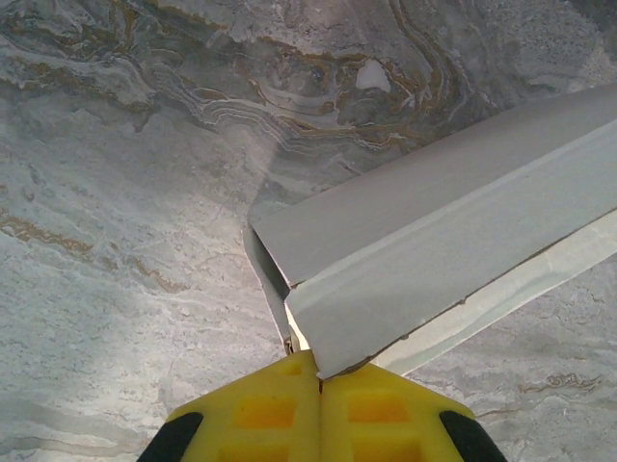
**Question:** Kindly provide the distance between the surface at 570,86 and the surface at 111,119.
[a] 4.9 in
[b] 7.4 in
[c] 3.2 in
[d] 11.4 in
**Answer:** d

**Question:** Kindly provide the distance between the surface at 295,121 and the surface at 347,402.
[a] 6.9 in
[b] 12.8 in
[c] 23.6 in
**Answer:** a

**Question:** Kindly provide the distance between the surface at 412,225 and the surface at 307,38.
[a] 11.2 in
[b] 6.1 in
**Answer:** b

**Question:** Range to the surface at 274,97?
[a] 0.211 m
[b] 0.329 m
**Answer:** a

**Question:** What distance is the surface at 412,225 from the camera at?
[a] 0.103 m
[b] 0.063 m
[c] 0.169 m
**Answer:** a

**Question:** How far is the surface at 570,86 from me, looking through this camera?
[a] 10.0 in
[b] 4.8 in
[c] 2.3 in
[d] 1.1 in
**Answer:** a

